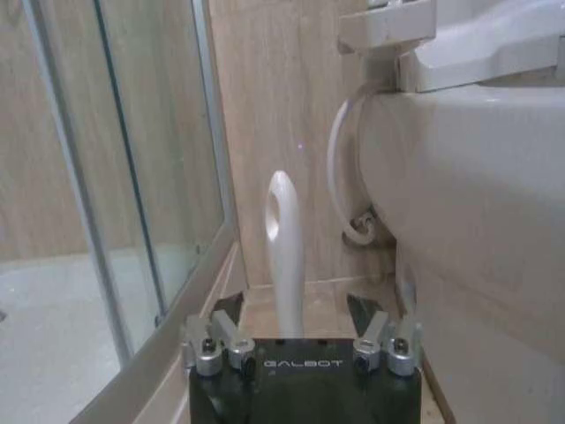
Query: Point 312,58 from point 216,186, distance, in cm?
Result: ~35 cm.
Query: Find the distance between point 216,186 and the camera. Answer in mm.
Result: ~775 mm.
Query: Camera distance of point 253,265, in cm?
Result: ~80 cm.
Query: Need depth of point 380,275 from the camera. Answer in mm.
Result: ~789 mm.
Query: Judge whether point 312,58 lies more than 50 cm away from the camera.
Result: Yes.
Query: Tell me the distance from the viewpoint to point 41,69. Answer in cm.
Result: ~33 cm.
